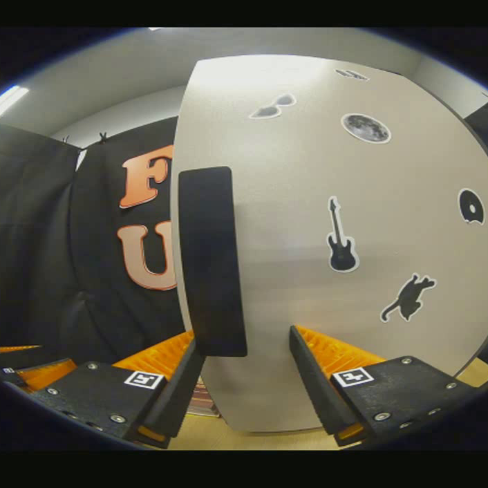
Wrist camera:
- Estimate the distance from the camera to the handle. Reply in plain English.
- Maybe 11.3 cm.
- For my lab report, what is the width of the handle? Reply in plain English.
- Maybe 3.0 cm.
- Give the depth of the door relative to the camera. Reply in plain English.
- Its depth is about 14.1 cm.
